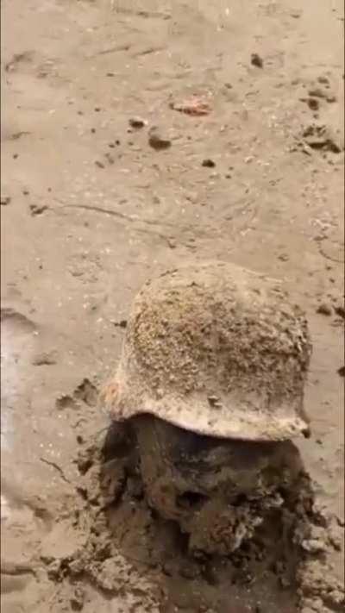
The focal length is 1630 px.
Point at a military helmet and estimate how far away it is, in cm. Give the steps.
Position in the image: (215, 354)
Edges: (125, 339), (306, 372)
Apparent size = sqrt((306 - 125)^2 + (372 - 339)^2) = 184 px
Real size ≈ 24.5 cm
Distance from the camera = focal length * real size / apparent size = 1630 * 24.5 / 184 = 217.0 cm
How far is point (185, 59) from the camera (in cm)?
190.5
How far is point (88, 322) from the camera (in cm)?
239.4
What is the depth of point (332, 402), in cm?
251.9
